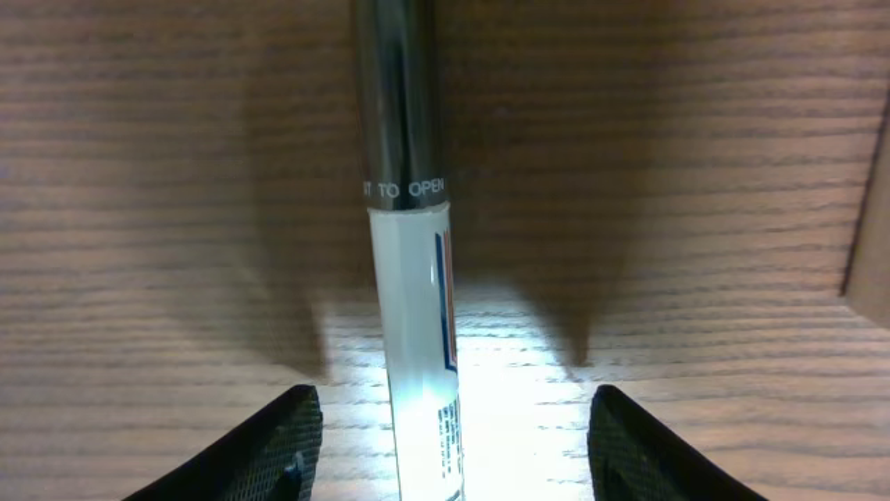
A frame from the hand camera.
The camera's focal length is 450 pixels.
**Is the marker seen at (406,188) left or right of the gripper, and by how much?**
Left: 0.006m.

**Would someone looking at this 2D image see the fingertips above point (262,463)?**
Yes.

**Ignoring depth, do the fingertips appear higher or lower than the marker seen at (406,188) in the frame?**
Lower.

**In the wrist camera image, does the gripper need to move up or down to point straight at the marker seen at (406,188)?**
Up.

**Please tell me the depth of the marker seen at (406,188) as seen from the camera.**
0.077m.

